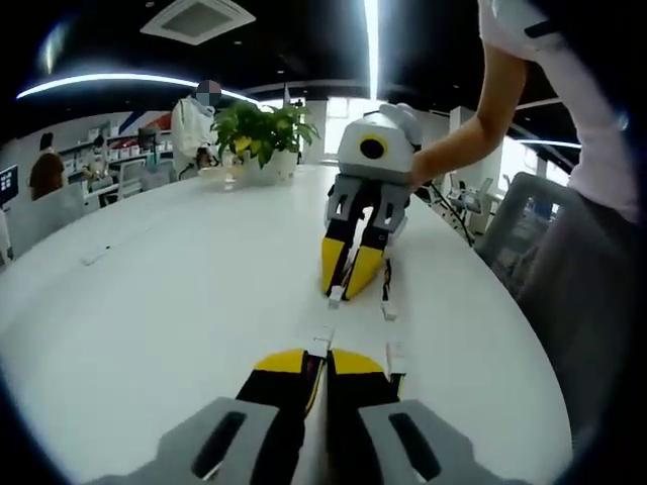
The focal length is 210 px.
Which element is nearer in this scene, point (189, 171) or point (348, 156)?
point (348, 156)

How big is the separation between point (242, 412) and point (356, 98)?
220.75 inches

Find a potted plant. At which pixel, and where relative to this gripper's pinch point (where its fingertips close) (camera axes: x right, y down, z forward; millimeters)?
(258, 132), offset (-195, -412, 443)

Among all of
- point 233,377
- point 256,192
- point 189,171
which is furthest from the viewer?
point 189,171

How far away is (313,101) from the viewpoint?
432.7 centimetres

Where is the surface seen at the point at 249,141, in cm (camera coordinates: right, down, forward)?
(-21.5, -31.7, 54.4)

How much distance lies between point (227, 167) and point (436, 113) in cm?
557.9

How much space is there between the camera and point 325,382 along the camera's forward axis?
10.4 cm

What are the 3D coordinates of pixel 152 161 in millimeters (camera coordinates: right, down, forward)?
(-3052, -1591, 2658)

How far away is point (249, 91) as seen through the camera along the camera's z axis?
4.045 meters

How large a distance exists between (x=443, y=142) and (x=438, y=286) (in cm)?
25.1

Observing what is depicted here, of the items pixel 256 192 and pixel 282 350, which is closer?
pixel 282 350

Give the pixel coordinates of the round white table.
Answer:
(153, 294)

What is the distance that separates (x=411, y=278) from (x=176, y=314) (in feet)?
0.789

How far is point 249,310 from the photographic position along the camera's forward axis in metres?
0.166

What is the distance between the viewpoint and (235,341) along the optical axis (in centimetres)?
13.5

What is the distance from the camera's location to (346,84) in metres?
3.728

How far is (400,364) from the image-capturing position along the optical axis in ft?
0.404

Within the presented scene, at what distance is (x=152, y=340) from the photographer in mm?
116

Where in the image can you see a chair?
(520, 228)
